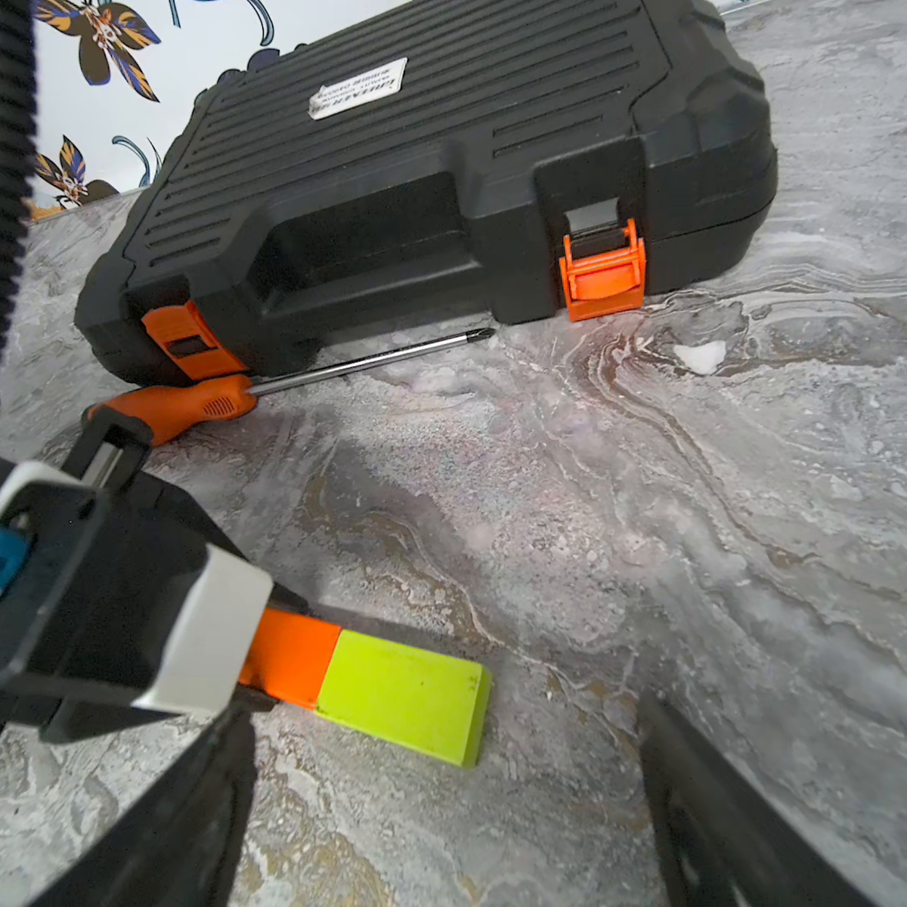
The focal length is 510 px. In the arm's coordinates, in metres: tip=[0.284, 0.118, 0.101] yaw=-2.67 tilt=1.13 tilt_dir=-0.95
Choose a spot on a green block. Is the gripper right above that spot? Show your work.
Green block: pixel (405, 694)
Spot straight below the gripper: (539, 784)
Gap right in the picture ≈ -0.041 m
Gap up in the picture ≈ 0.024 m
Picture right, in the arm's axes = (cos(yaw), sin(yaw)) = (cos(-2.67), sin(-2.67)) = (-0.891, -0.454)
Picture up, in the arm's axes = (-sin(yaw), cos(yaw)) = (0.454, -0.891)
Move = gap right × picture right + gap up × picture up = -0.041 × (-0.891, -0.454) + 0.024 × (0.454, -0.891) = (0.047, -0.003) m
Target = tip + move = (0.284, 0.118) + (0.047, -0.003) = (0.331, 0.115) m
Distance to move = √(0.047² + (-0.003)²) = 0.047 m
Lined up (within 0.02 m)? 0.047 ≥ 0.02, so no
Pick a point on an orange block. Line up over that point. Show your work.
Orange block: pixel (294, 644)
Spot straight below the gripper: (539, 784)
Gap right in the picture ≈ -0.088 m
Gap up in the picture ≈ 0.044 m
Picture right, in the arm's axes = (cos(yaw), sin(yaw)) = (cos(-2.67), sin(-2.67)) = (-0.891, -0.454)
Picture up, in the arm's axes = (-sin(yaw), cos(yaw)) = (0.454, -0.891)
Move = gap right × picture right + gap up × picture up = -0.088 × (-0.891, -0.454) + 0.044 × (0.454, -0.891) = (0.098, 0.001) m
Target = tip + move = (0.284, 0.118) + (0.098, 0.001) = (0.382, 0.119) m
Distance to move = √(0.098² + 0.001²) = 0.098 m
Already lined up (within 0.02 m)? 0.098 ≥ 0.02, so no
